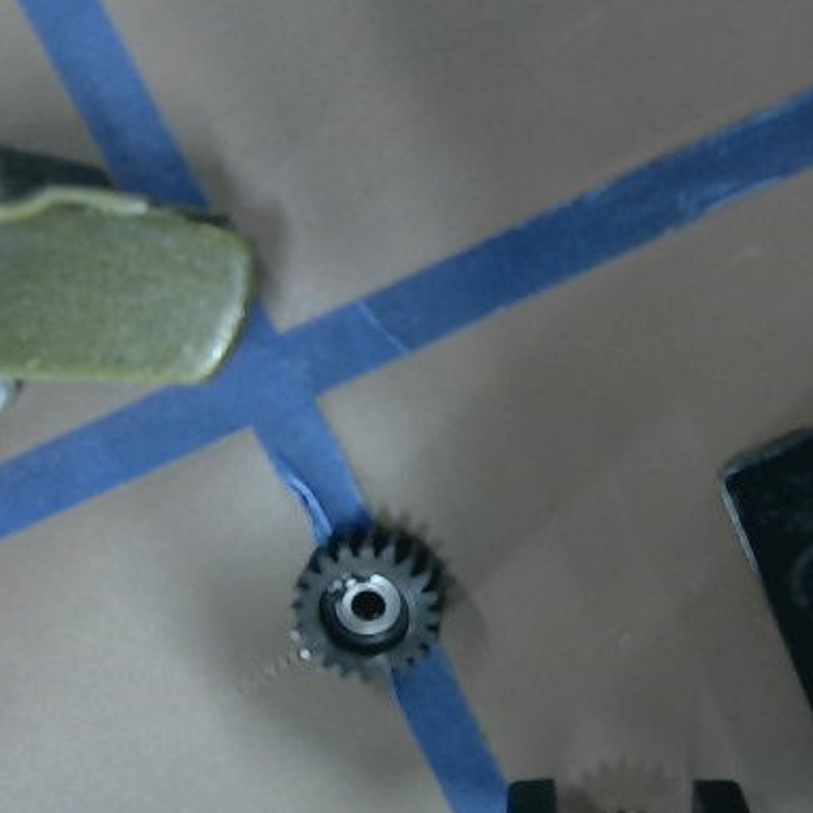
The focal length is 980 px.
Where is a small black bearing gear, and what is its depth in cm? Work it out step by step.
Location: (367, 592)
Edges: (294, 603), (441, 603)
Size in pixels = 441 − 294 = 147 px
Real size ≈ 2.1 cm
Depth = focal length × real size ÷ size in pixels = 980 × 2.1 ÷ 147 = 14.0 cm
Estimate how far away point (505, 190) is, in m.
0.14
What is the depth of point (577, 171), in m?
0.14
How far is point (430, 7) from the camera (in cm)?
13.5
